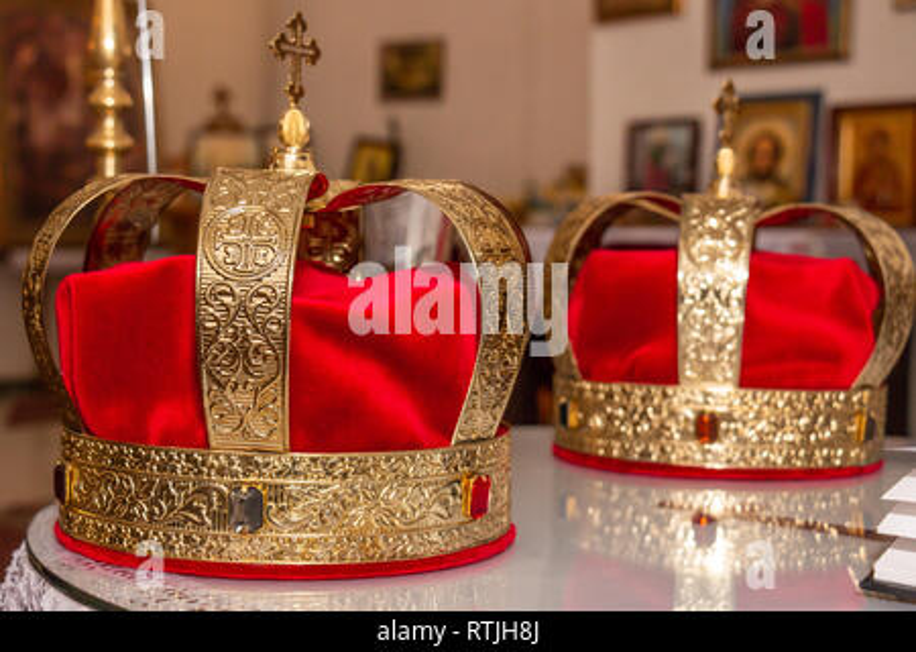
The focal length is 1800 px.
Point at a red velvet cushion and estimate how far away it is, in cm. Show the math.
Location: (322, 363)
Endpoints: (62, 343), (465, 388)
Size in the image = √((465 − 62)² + (388 − 343)²) = 406 px
Physical size ≈ 17.3 cm
Depth = focal length × physical size / size in the image = 1800 × 17.3 / 406 = 76.7 cm
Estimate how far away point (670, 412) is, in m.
0.978
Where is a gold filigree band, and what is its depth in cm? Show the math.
Location: (283, 506)
Endpoints: (64, 498), (507, 506)
Size in the image = √((507 − 64)² + (506 − 498)²) = 443 px
Physical size ≈ 18.9 cm
Depth = focal length × physical size / size in the image = 1800 × 18.9 / 443 = 76.8 cm
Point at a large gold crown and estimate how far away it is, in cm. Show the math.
Location: (251, 398)
Endpoints: (190, 178), (353, 573)
Size in the image = √((353 − 190)² + (573 − 178)²) = 427 px
Physical size ≈ 18.1 cm
Depth = focal length × physical size / size in the image = 1800 × 18.1 / 427 = 76.3 cm
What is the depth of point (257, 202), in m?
0.759
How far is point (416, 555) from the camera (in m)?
0.776
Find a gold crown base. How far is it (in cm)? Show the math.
Location: (721, 424)
Endpoints: (554, 416), (880, 432)
Size in the image = √((880 − 554)² + (432 − 416)²) = 326 px
Physical size ≈ 17.7 cm
Depth = focal length × physical size / size in the image = 1800 × 17.7 / 326 = 97.7 cm
